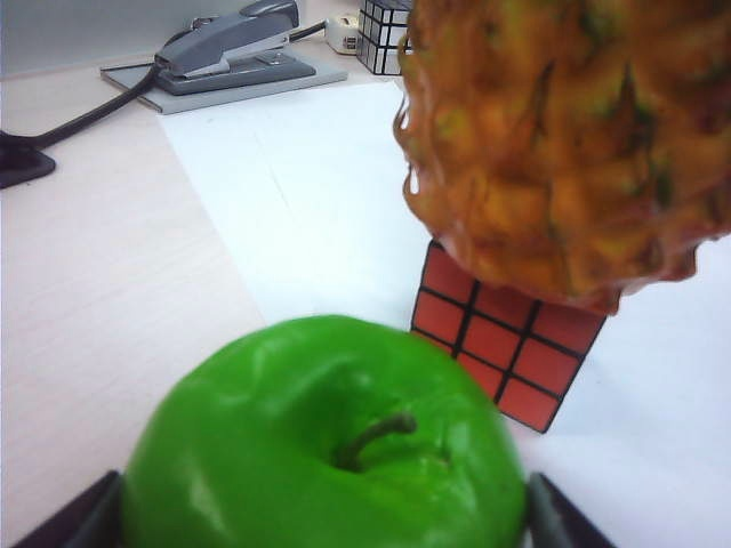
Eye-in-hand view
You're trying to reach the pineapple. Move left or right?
right
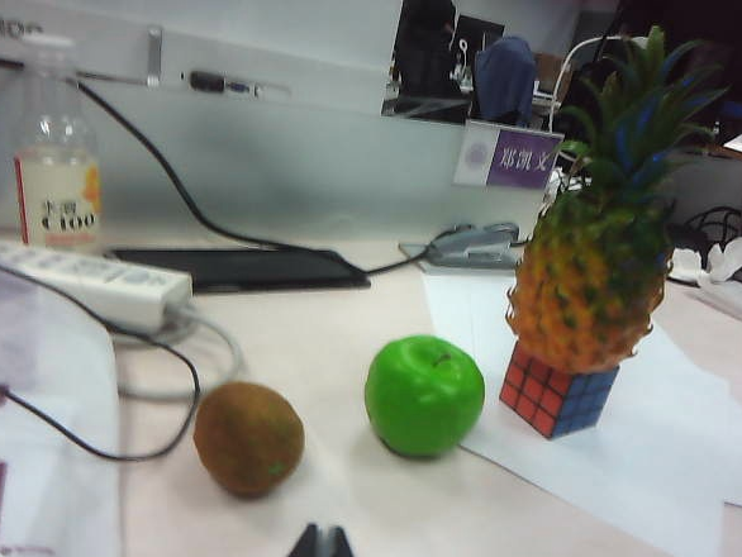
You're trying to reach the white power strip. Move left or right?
left
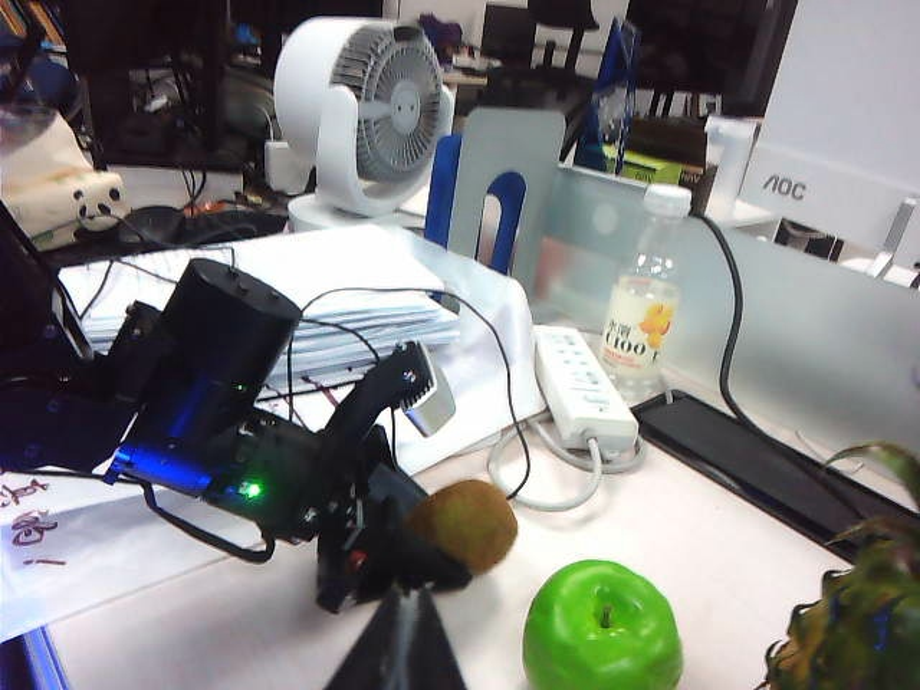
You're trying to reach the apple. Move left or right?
right
